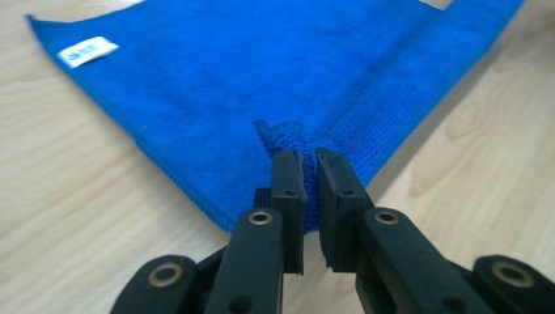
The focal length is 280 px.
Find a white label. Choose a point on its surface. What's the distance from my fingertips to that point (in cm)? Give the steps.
Where the fingertips would meet: at (303, 173), depth: about 11.2 cm
White label: at (87, 52), depth: about 20.5 cm
Ahead = object depth - fingertip depth = 20.5 - 11.2 = 9.3 cm
Right of the fingertips: about -14.9 cm
Down from the fingertips: about -8.2 cm
Distance = sqrt(ahead^2 + right^2 + down^2) = sqrt(9.3^2 + (-14.9)^2 + (-8.2)^2) = 19.4 cm
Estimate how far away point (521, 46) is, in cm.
25.4
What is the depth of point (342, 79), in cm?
20.9
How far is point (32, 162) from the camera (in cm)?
15.6
